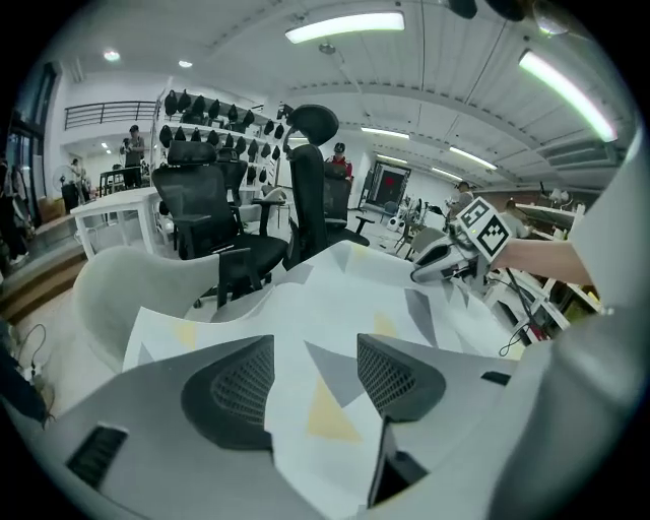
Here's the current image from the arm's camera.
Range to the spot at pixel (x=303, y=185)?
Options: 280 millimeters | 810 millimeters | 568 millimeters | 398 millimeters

568 millimeters

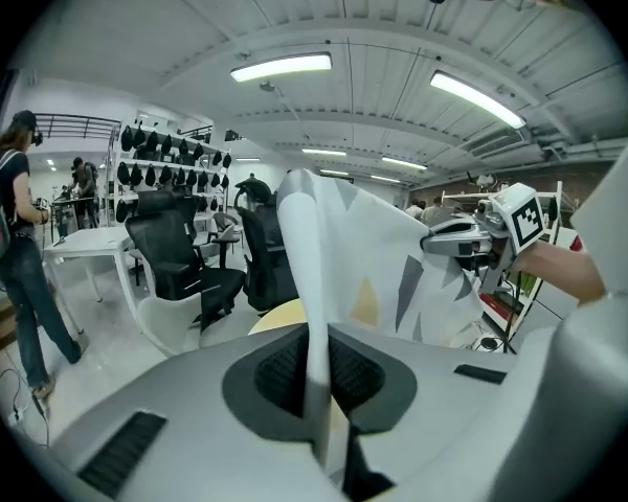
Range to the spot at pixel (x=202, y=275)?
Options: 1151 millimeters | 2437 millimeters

1151 millimeters

